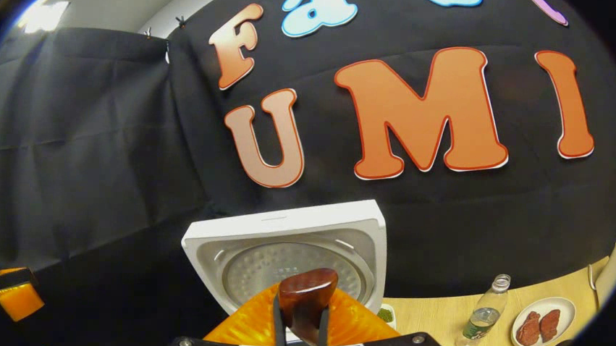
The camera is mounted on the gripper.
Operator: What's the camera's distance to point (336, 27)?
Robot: 19.6 inches.
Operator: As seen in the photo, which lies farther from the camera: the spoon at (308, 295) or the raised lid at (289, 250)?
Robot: The raised lid.
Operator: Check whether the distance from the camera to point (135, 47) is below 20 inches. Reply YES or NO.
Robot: NO.
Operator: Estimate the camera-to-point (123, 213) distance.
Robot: 21.8 inches.
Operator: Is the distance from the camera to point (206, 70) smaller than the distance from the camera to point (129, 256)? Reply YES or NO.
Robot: NO.
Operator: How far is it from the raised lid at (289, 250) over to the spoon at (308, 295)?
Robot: 5.9 inches.
